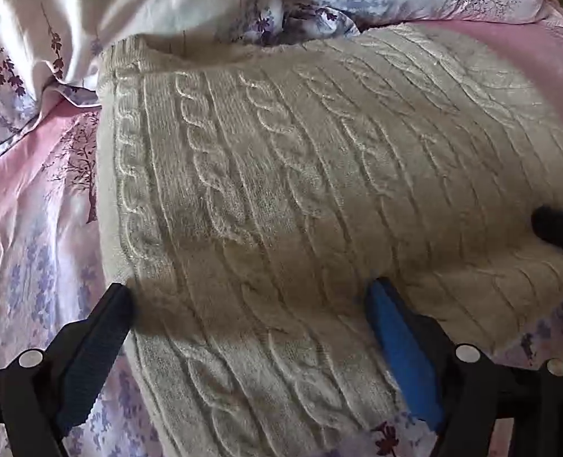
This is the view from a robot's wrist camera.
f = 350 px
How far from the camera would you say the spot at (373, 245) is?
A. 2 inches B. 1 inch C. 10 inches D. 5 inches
D
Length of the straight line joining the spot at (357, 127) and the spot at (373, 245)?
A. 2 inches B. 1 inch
A
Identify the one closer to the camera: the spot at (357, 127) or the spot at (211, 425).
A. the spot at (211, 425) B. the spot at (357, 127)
A
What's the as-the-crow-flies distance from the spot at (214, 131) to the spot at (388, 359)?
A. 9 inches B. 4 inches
B
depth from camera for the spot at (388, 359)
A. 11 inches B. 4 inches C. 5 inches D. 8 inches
B
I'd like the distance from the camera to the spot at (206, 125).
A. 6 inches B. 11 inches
A
